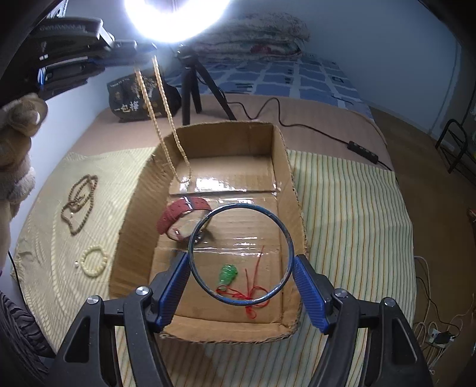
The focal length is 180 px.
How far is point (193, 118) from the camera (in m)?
0.41
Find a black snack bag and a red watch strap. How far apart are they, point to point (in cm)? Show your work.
Black snack bag: at (126, 101), depth ≈ 39.5 cm
Red watch strap: at (174, 211), depth ≈ 17.6 cm
Difference across the image ≈ 41.1 cm
Depth difference = 39.5 - 17.6 = 21.9 cm
Total distance = √(difference across the image² + depth difference²) = √(41.1² + 21.9²) = 46.6 cm
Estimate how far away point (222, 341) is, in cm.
10.6
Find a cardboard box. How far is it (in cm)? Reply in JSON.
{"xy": [238, 161], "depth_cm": 28.5}
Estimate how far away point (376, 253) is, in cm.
18.7
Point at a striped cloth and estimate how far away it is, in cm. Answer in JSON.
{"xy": [357, 223], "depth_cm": 21.0}
